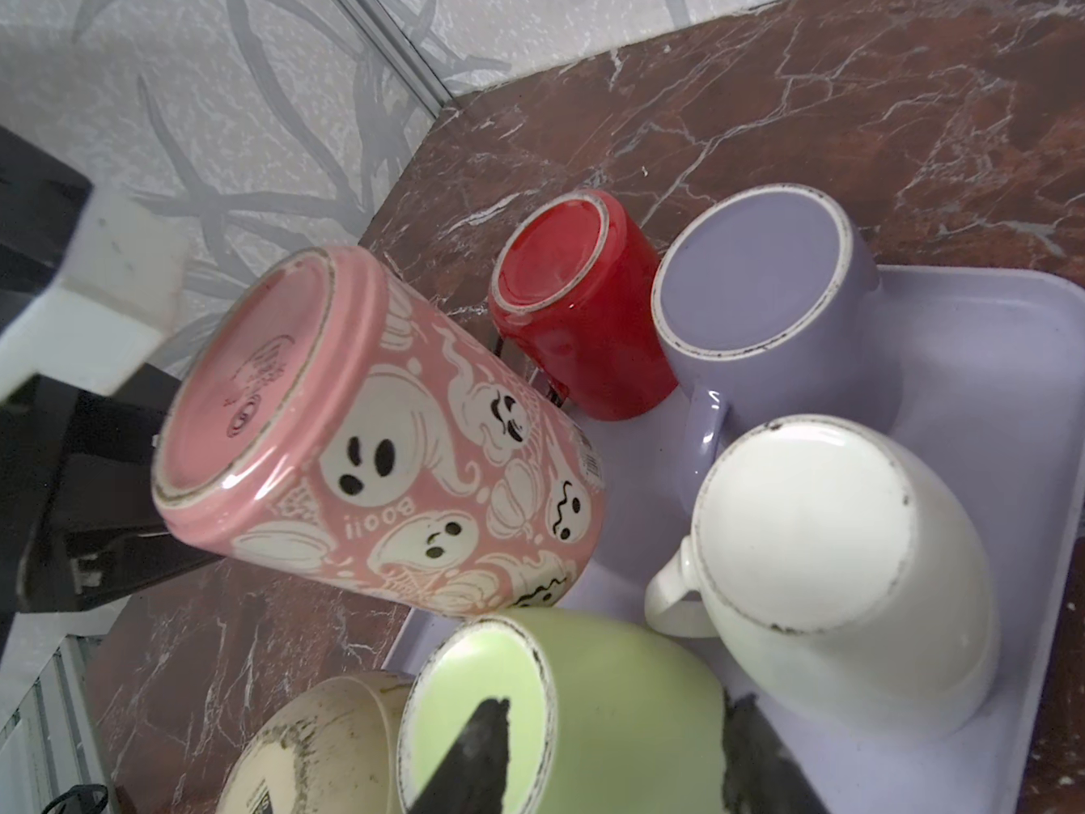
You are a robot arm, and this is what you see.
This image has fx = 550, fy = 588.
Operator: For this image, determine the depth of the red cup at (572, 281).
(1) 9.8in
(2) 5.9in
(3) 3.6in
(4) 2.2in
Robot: (1)
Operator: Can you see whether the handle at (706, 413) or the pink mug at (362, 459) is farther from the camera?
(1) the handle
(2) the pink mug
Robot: (1)
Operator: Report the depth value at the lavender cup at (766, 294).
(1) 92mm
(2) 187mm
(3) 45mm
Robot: (2)
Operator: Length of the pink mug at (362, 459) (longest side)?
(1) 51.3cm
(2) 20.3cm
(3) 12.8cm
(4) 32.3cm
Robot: (3)
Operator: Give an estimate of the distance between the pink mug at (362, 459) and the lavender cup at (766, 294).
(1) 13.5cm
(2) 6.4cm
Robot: (1)
